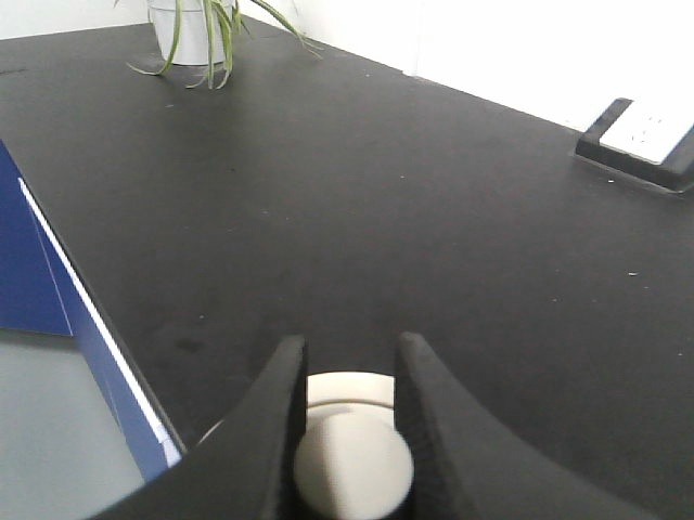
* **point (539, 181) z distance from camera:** 71.2 cm.
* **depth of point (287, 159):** 75.5 cm.
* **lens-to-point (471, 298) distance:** 50.1 cm.
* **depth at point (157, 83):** 103.2 cm.
